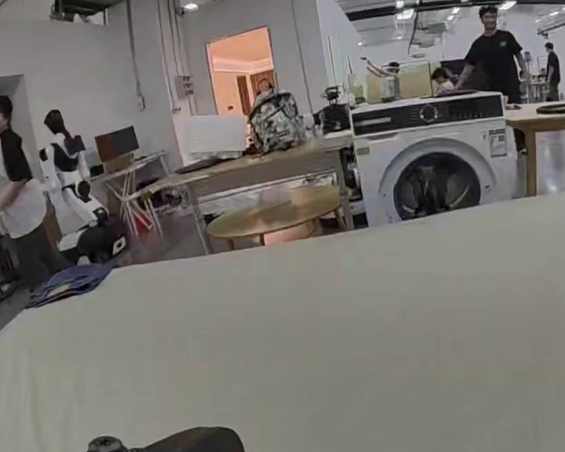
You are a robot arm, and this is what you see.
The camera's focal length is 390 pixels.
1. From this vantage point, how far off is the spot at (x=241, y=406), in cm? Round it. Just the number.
49
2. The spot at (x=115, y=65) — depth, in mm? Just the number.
5844
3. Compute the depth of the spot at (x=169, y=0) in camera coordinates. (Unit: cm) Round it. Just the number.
589
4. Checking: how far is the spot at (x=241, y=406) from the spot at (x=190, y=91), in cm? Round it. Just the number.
672
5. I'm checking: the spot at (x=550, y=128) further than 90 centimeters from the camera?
Yes.
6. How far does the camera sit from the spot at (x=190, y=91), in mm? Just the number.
6528
